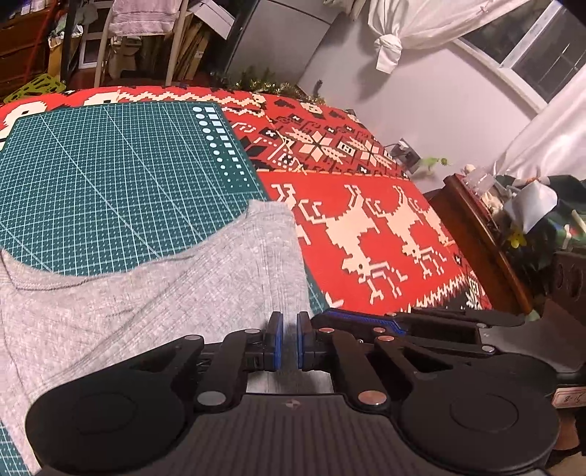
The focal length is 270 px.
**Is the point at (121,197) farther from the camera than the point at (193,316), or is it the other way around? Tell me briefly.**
Probably the point at (121,197).

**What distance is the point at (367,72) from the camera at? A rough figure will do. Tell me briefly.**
Around 119 centimetres.

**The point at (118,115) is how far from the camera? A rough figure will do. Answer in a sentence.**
Its depth is about 24 centimetres.

